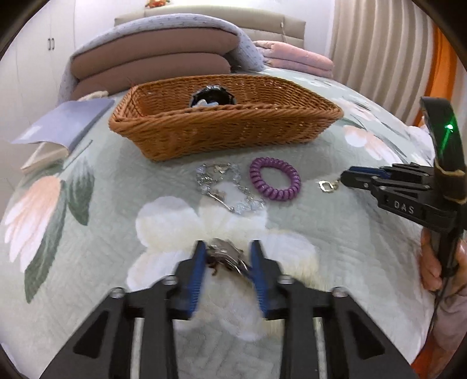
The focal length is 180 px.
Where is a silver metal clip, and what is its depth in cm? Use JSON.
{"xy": [222, 252], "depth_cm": 11.9}
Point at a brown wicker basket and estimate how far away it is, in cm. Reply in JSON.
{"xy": [273, 111], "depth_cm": 15.5}
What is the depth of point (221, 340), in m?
0.086
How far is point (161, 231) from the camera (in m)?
0.135
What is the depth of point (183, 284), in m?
0.076
